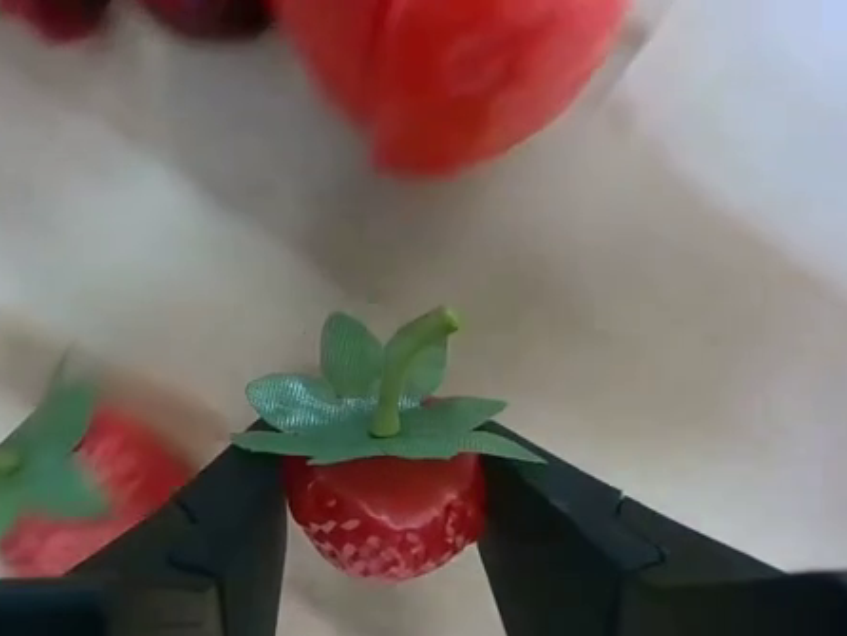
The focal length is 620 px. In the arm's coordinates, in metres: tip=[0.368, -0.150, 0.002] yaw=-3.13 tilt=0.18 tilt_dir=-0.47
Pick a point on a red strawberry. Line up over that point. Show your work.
Red strawberry: pixel (388, 511)
Going straight down, the gripper lands at: (392, 443)
Offset right in the image ≈ 0.001 m
Offset up in the image ≈ 0.002 m
Image right, in the arm's axes = (cos(yaw), sin(yaw)) = (cos(-3.13), sin(-3.13)) = (-1.000, -0.012)
Image up, in the arm's axes = (-sin(yaw), cos(yaw)) = (0.012, -1.000)
Move = offset right * image right + offset up * image up = 0.001 * (-1.000, -0.012) + 0.002 * (0.012, -1.000) = (-0.001, -0.002) m
Goal = tip + move = (0.368, -0.150) + (-0.001, -0.002) = (0.367, -0.152) m
Distance to move = sqrt((-0.001)^2 + (-0.002)^2) = 0.002 m
Already lined up (within 0.02 m)? 0.002 < 0.02, so yes
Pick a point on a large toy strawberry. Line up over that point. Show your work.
Large toy strawberry: pixel (384, 445)
Going straight down, the gripper lands at: (392, 443)
Offset right in the image ≈ 0.000 m
Offset up in the image ≈ 0.009 m
Image right, in the arm's axes = (cos(yaw), sin(yaw)) = (cos(-3.13), sin(-3.13)) = (-1.000, -0.012)
Image up, in the arm's axes = (-sin(yaw), cos(yaw)) = (0.012, -1.000)
Move = offset right * image right + offset up * image up = 0.000 * (-1.000, -0.012) + 0.009 * (0.012, -1.000) = (0.000, -0.009) m
Goal = tip + move = (0.368, -0.150) + (0.000, -0.009) = (0.368, -0.159) m
Distance to move = sqrt(0.000^2 + (-0.009)^2) = 0.009 m
Already lined up (within 0.02 m)? 0.009 < 0.02, so yes
